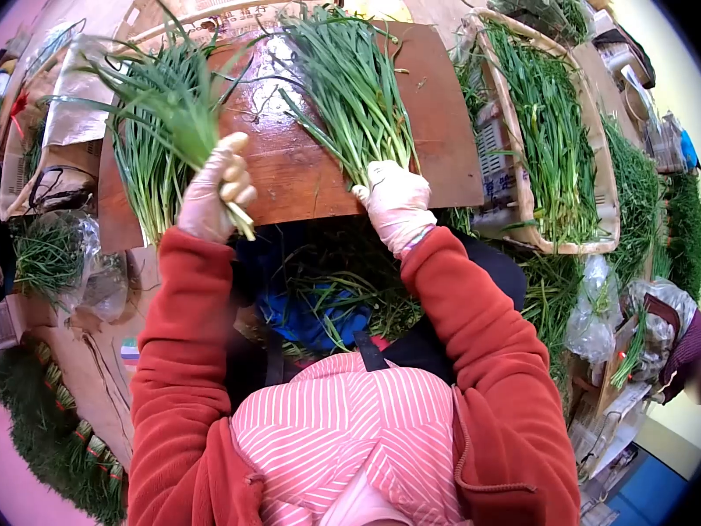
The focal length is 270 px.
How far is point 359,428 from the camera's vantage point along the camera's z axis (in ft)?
0.634

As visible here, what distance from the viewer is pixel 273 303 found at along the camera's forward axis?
63.7cm

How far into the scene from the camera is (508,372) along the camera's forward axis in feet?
0.746

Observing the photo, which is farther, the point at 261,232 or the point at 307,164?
the point at 261,232

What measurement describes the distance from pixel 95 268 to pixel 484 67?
47.89 inches

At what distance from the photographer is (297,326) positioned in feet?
2.177

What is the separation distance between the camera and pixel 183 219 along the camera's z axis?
9.41 inches

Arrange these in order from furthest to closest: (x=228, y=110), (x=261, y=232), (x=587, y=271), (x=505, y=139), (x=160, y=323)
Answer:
1. (x=587, y=271)
2. (x=261, y=232)
3. (x=505, y=139)
4. (x=228, y=110)
5. (x=160, y=323)

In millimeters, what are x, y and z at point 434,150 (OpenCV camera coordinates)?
(145, -191, 416)

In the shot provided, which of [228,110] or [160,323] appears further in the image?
[228,110]

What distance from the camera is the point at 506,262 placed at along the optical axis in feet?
1.185

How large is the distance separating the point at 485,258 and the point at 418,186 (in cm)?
17.5

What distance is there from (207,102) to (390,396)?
530 millimetres

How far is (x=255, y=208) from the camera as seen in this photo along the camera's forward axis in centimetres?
40.5

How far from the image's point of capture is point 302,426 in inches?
7.65

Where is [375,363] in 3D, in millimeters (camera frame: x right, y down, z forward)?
(37, 144, 367)

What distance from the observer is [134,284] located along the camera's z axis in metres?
0.711

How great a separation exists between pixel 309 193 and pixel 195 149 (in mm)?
198

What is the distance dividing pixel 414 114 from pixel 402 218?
238 mm

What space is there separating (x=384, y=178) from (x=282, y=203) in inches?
6.92

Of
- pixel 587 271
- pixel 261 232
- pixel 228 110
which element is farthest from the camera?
pixel 587 271

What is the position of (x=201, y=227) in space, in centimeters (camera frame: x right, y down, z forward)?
(-15.2, -3.7, 24.3)

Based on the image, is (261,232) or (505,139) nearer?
(505,139)
